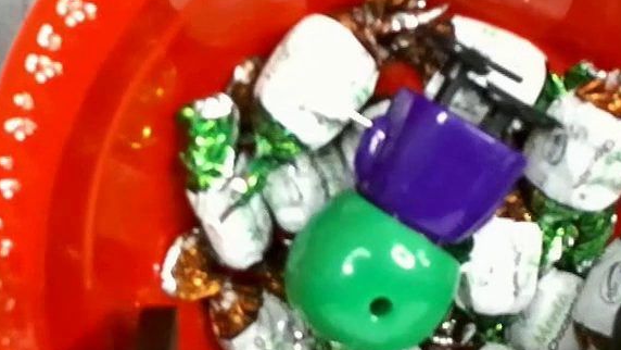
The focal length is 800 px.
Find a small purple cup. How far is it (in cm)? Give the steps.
Location: (442, 172)
Opposite edges: (366, 129), (496, 209)
Apparent size = √((496 - 366)² + (209 - 129)²) = 153 px
Real size ≈ 2.9 cm
Depth = focal length · real size / apparent size = 800 · 2.9 / 153 = 15.2 cm
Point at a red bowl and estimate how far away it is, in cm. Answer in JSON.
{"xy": [106, 211], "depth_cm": 15.4}
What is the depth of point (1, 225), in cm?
13.8
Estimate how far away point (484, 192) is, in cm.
14.7
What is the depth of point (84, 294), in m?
0.15
